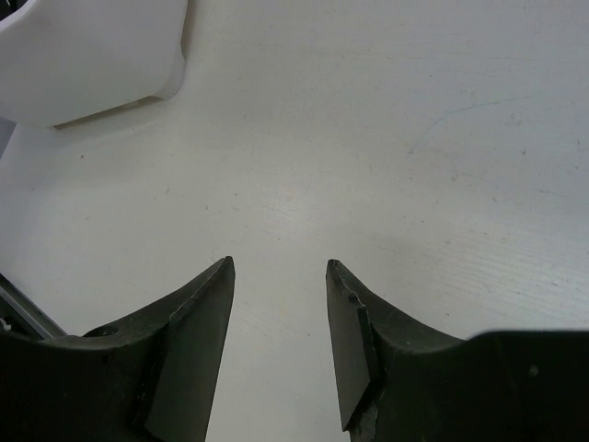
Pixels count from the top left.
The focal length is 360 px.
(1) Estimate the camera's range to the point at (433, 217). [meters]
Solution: 0.264 m
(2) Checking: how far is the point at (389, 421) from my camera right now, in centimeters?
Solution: 6.4 cm
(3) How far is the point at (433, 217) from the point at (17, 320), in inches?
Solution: 21.0 in
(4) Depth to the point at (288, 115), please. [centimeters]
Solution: 35.1 cm
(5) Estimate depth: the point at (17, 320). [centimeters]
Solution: 47.6 cm
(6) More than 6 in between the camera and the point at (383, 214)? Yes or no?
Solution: yes
